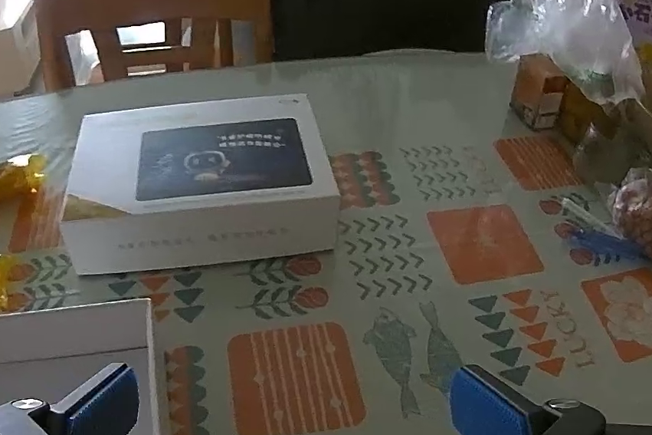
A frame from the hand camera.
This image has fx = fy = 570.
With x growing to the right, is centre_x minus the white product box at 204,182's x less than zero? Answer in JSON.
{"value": "no"}
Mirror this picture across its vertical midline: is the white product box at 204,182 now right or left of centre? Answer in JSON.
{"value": "right"}
